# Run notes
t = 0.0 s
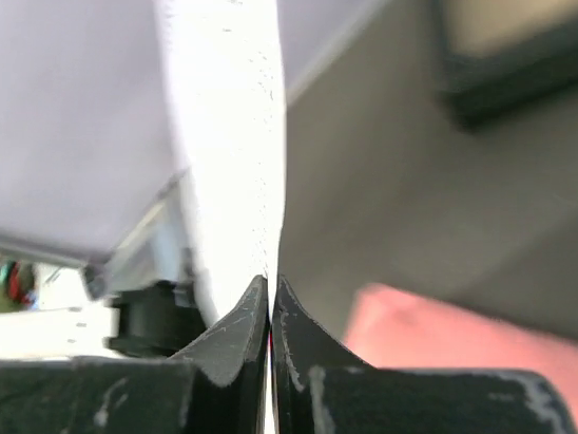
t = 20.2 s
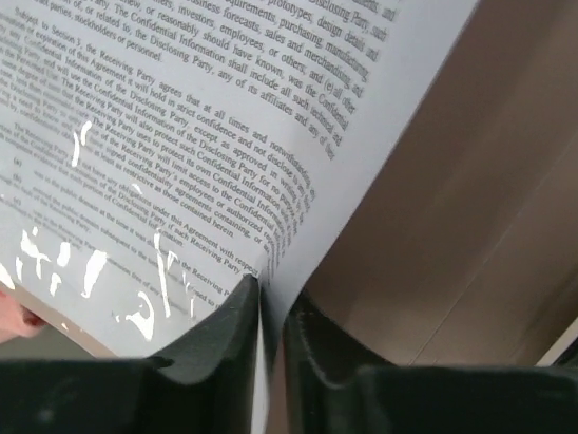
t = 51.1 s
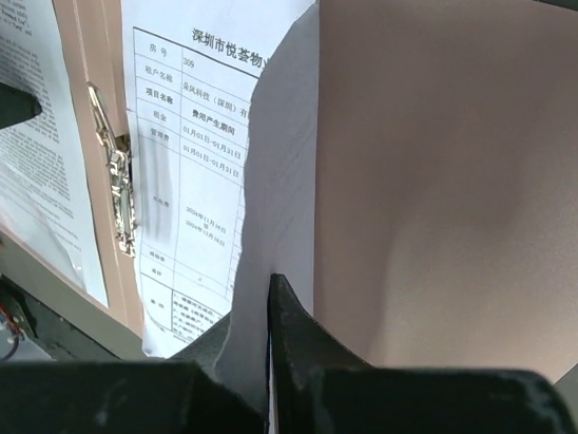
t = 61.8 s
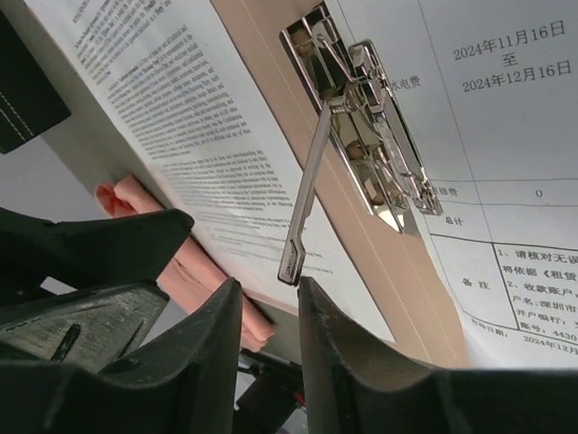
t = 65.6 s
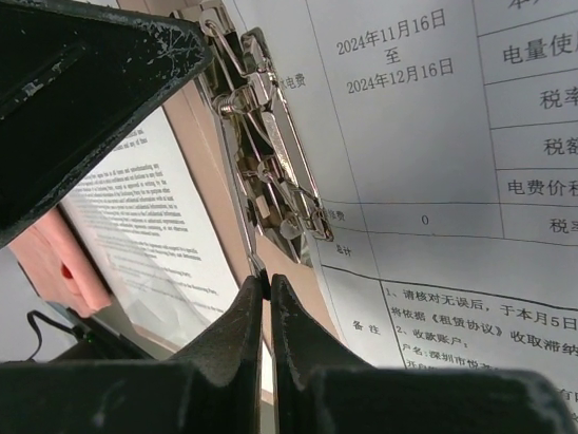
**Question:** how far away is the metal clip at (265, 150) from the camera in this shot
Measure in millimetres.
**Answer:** approx. 135 millimeters

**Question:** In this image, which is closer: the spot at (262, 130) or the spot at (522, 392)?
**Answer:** the spot at (522, 392)

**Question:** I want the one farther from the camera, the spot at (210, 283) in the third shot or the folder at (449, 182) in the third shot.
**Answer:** the spot at (210, 283) in the third shot

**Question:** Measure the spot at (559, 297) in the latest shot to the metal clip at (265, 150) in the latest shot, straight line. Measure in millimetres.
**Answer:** approx. 91 millimeters

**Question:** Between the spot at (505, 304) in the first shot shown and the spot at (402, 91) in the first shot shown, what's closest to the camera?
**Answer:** the spot at (505, 304) in the first shot shown

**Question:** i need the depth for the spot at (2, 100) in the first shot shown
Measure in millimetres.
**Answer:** approx. 548 millimeters

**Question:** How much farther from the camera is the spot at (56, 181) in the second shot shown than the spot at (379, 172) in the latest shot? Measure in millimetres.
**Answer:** 62 millimeters

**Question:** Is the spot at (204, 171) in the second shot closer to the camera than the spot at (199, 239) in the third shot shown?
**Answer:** yes

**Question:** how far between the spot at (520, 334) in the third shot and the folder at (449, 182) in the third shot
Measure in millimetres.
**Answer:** approx. 64 millimeters

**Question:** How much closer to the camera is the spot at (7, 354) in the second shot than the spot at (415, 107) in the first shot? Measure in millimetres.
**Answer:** 155 millimeters

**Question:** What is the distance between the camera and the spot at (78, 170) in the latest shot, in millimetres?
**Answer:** approx. 113 millimeters

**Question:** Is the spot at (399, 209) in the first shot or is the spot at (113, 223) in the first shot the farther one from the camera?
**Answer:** the spot at (113, 223) in the first shot

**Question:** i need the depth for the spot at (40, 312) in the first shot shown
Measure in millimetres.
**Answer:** approx. 454 millimeters

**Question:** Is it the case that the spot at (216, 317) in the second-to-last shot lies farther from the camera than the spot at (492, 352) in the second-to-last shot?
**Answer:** no

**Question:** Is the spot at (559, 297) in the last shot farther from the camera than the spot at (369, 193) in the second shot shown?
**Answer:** no

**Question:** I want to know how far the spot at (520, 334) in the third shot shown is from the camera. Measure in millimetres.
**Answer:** approx. 150 millimeters

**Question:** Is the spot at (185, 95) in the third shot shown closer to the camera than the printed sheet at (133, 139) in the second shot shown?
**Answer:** no

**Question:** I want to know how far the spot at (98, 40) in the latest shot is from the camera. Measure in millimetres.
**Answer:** approx. 113 millimeters

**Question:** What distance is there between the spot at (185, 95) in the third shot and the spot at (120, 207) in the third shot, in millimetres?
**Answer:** approx. 95 millimeters

